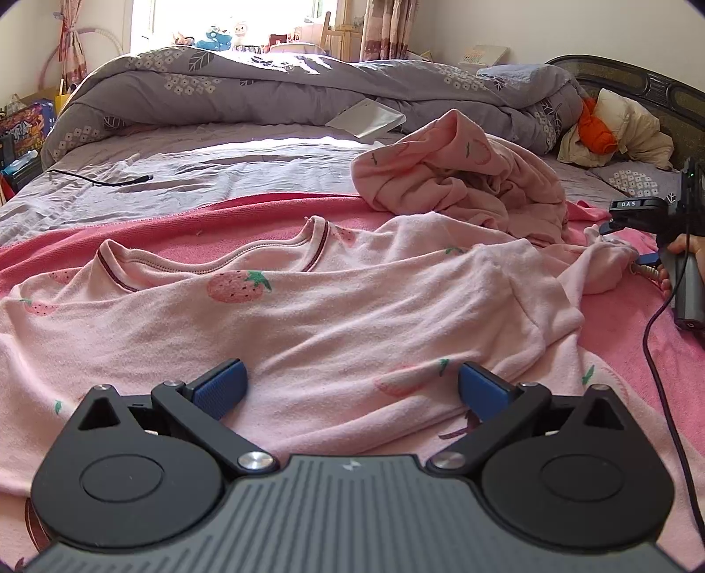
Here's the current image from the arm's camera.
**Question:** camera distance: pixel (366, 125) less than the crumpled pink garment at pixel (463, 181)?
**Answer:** No.

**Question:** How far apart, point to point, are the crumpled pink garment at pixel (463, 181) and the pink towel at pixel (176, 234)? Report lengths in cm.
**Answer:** Best guess: 28.8 cm.

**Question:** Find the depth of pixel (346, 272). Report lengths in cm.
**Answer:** It's 20.1 cm away.

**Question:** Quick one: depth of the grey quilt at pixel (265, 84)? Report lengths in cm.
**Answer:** The camera is 66.8 cm from the grey quilt at pixel (265, 84).

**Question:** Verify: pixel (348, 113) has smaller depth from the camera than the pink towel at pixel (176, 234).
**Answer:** No.

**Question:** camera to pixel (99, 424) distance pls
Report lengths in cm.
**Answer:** Looks like 6.7 cm.

